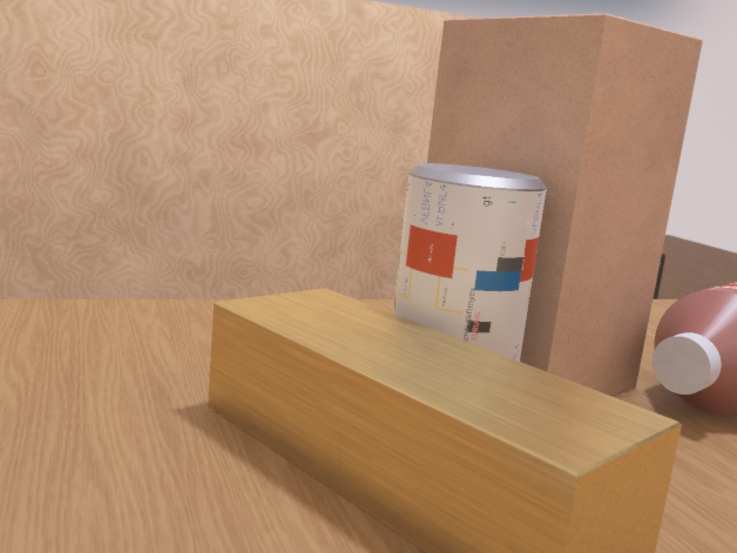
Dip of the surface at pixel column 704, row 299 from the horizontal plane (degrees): 40
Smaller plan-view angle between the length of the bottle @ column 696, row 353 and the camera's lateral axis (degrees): 43
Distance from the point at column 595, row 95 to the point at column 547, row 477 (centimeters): 20
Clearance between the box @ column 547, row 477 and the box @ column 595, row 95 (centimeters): 7
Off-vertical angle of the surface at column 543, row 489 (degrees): 0
